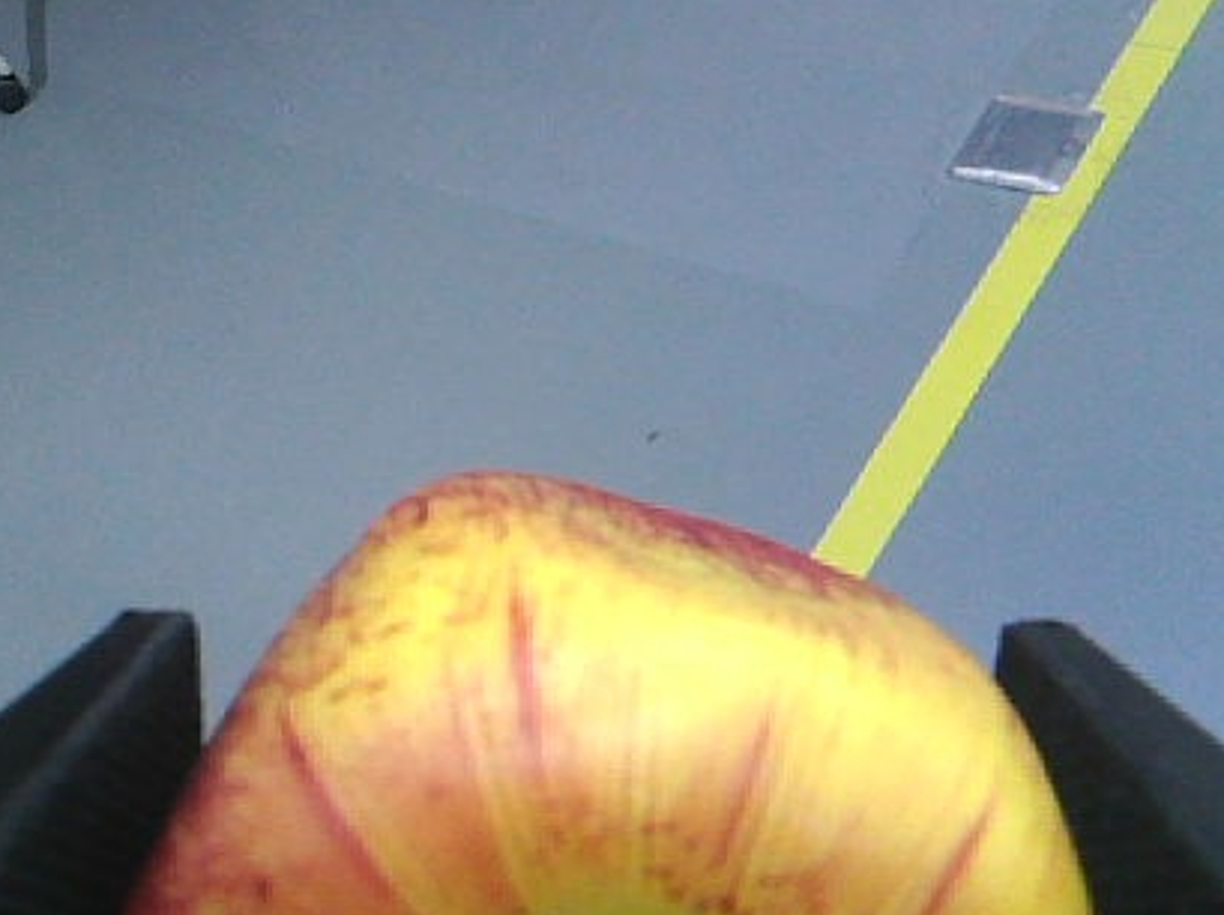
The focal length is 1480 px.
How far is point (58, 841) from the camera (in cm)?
9.1
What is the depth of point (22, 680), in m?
1.57
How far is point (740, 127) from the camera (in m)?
1.73
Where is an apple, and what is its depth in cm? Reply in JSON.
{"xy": [597, 811], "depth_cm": 9.1}
